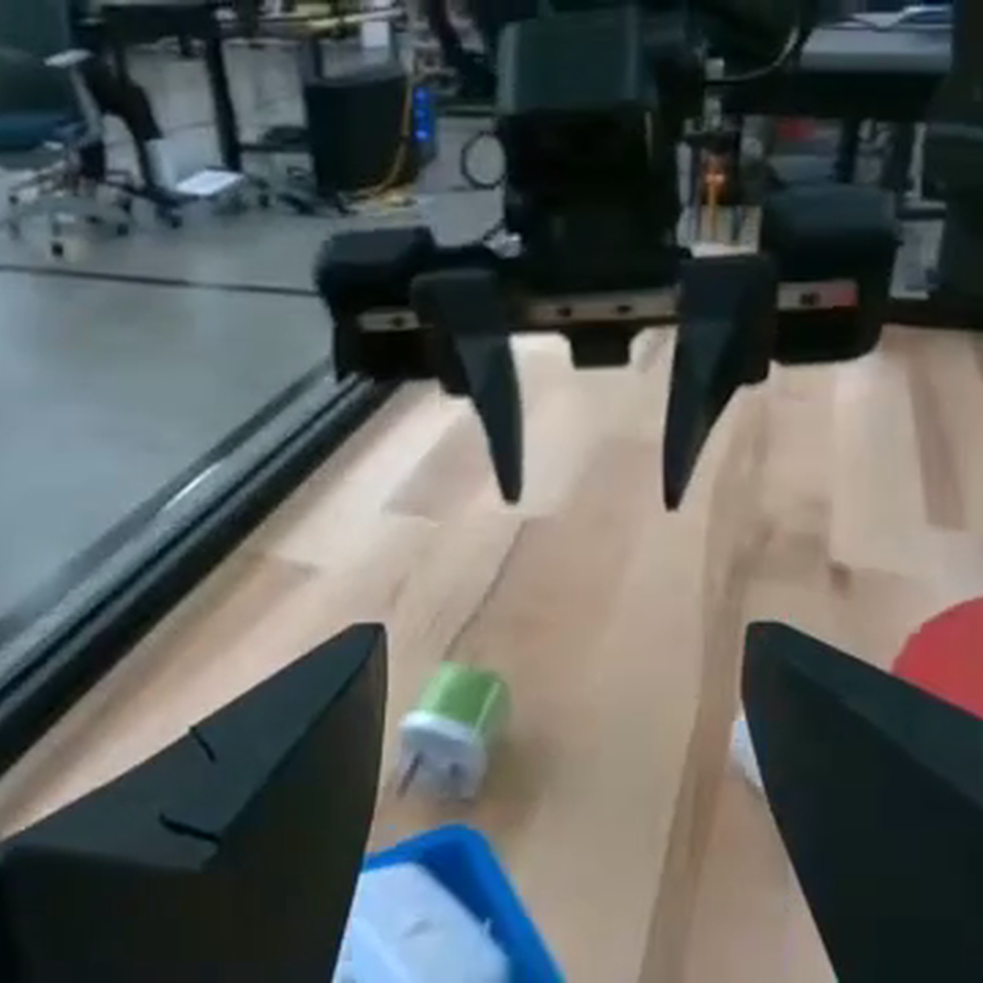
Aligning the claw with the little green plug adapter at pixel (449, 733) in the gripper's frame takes 2.4 centimeters left and 11.0 centimeters down.
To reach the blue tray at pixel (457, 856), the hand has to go left.
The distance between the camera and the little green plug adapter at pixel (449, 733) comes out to 28.0 centimeters.
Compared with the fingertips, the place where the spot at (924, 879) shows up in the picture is lower.
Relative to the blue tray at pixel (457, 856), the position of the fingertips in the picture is higher.
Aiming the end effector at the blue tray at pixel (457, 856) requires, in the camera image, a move down.
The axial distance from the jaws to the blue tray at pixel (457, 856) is 6.8 centimeters.
